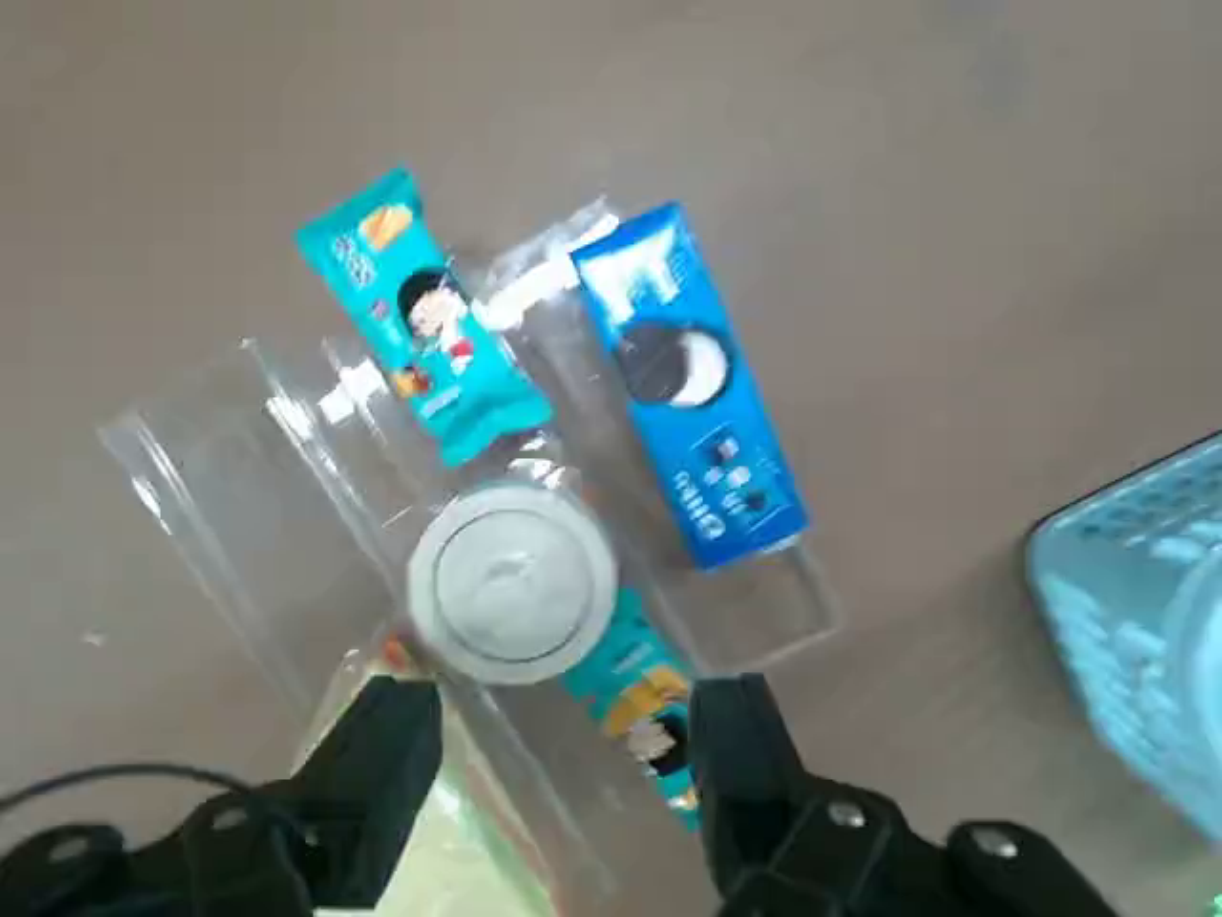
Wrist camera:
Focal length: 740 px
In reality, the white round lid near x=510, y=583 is 7.8cm wide.
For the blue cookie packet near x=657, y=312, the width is 6.1cm.
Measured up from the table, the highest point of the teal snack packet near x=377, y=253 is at 12.5cm.
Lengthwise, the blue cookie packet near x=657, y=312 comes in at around 17.3cm.
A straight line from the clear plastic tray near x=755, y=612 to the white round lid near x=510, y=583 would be 23.0cm long.
